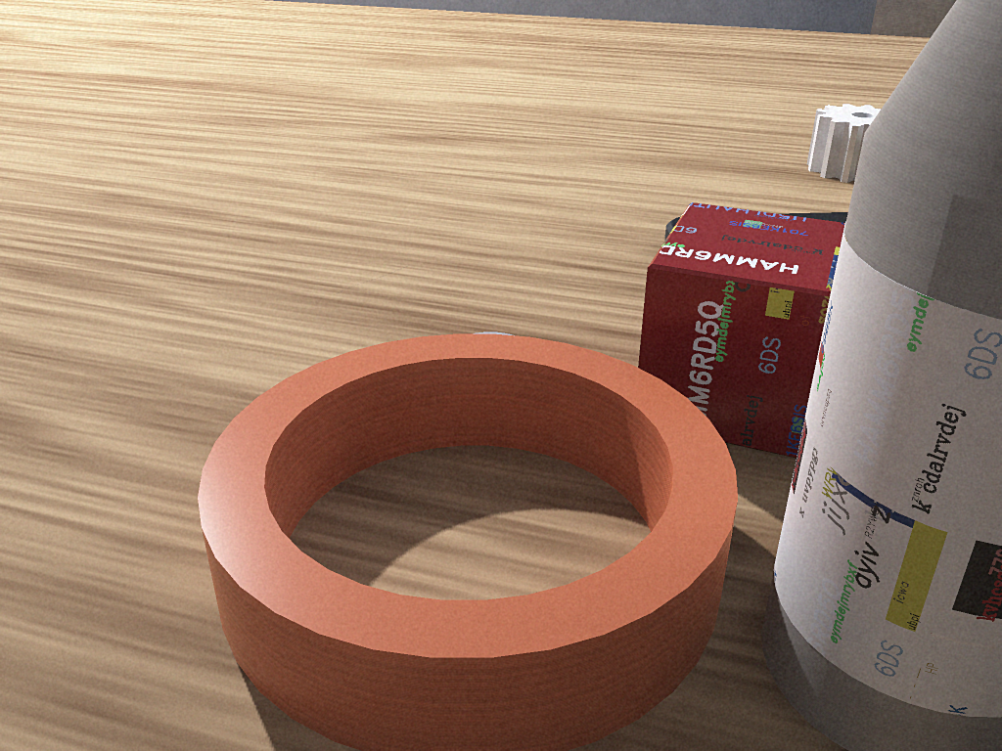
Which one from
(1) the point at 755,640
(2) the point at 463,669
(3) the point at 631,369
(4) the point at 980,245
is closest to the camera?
(4) the point at 980,245

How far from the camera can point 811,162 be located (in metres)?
0.40

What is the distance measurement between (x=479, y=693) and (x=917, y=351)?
0.08 metres

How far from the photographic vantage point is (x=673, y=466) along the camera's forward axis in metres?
0.17

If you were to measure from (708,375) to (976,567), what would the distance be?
95mm

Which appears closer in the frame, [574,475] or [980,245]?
[980,245]

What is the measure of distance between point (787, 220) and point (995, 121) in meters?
0.13

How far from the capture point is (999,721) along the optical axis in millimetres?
133

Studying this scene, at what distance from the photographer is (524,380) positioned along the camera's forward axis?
207mm

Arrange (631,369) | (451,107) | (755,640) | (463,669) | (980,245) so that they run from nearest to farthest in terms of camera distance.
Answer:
(980,245) < (463,669) < (755,640) < (631,369) < (451,107)

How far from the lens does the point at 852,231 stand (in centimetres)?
12.2

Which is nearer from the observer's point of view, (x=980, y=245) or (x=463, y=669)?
(x=980, y=245)

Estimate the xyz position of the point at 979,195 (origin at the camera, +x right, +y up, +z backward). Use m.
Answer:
(0.053, 0.020, -0.101)

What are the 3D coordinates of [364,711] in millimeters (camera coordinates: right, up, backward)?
(-21, -51, -140)

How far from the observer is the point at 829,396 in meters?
0.13

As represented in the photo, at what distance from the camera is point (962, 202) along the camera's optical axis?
10.3 cm

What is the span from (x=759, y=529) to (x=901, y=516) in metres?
0.07

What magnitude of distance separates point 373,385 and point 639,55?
18.72 inches

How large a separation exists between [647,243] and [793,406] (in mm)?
133

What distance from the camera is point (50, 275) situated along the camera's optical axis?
0.30 metres

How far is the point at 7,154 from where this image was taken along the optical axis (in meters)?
0.41

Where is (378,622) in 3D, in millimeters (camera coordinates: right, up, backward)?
(-18, -37, -137)

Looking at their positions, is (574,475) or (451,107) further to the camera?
(451,107)
